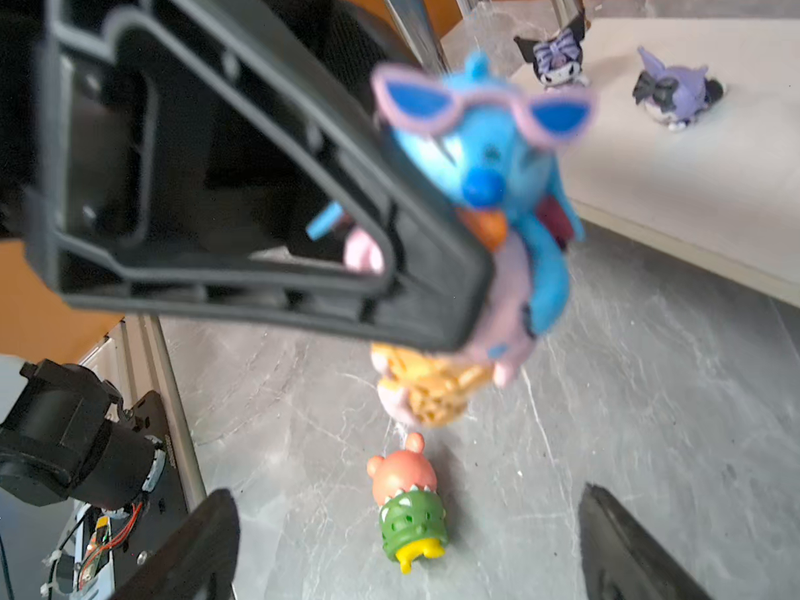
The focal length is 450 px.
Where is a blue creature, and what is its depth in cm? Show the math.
Location: (481, 134)
Opposite edges: (455, 204), (593, 106)
Span in the image = √((593 − 455)² + (204 − 106)²) = 169 px
Physical span ≈ 2.3 cm
Depth = focal length × physical span ÷ span in the image = 450 × 2.3 ÷ 169 = 6.1 cm
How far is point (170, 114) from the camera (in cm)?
7.8
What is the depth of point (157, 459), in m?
0.43
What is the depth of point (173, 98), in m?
0.08
